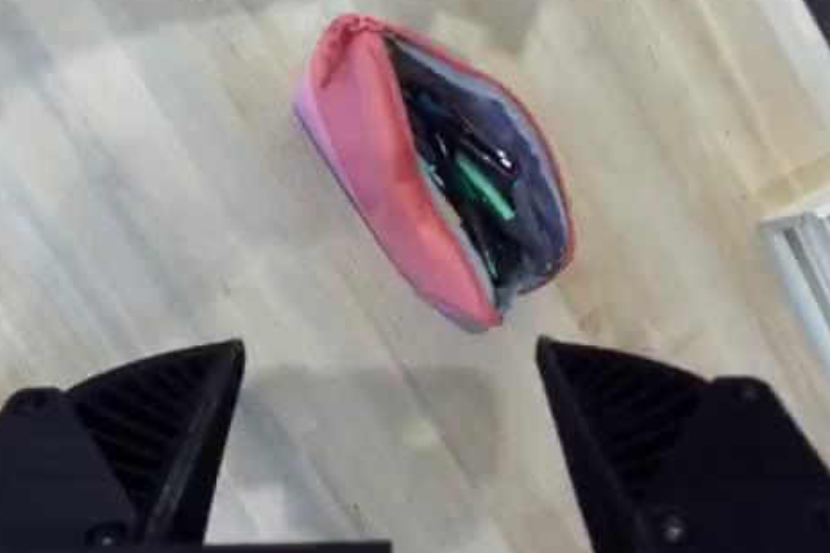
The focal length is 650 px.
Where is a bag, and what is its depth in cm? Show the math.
Position in the image: (392, 149)
Opposite edges: (361, 213), (516, 97)
Apparent size = √((516 − 361)² + (213 − 97)²) = 194 px
Actual size ≈ 12.7 cm
Depth = focal length × actual size ÷ apparent size = 650 × 12.7 ÷ 194 = 42.6 cm
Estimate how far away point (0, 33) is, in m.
0.452
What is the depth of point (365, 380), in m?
0.482
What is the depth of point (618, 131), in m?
0.516
